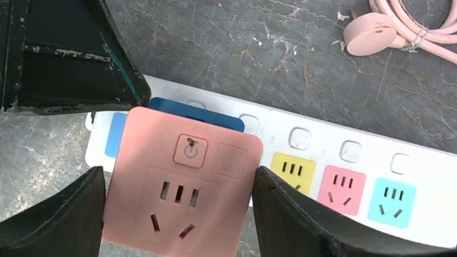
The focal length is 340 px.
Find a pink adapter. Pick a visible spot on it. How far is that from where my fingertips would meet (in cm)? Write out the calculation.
Where the fingertips would meet: at (179, 173), depth ≈ 15.0 cm
Pink adapter: at (188, 161), depth ≈ 14.1 cm
Ahead = object depth - fingertip depth = 14.1 - 15.0 = -0.9 cm
Right of the fingertips ≈ 0.4 cm
Down from the fingertips ≈ -0.6 cm
Straight-line distance = √(ahead² + right² + down²) = √((-0.9)² + 0.4² + (-0.6)²) = 1.2 cm
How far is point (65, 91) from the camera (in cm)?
14.7
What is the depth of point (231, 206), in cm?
14.2
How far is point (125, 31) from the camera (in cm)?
29.0
